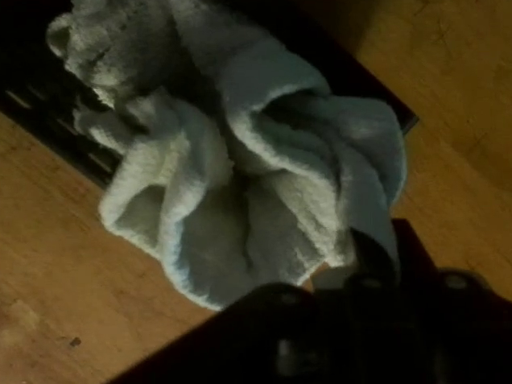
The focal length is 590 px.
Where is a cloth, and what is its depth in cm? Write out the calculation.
Pixel: (298, 138)
Endpoints: (116, 234), (263, 28)
Span in pixels = √((263 − 116)² + (234 − 28)²) = 253 px
Physical span ≈ 7.7 cm
Depth = focal length × physical span ÷ span in pixels = 590 × 7.7 ÷ 253 = 18.0 cm
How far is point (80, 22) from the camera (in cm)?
20.6
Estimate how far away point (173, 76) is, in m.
0.21
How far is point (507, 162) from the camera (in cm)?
32.7
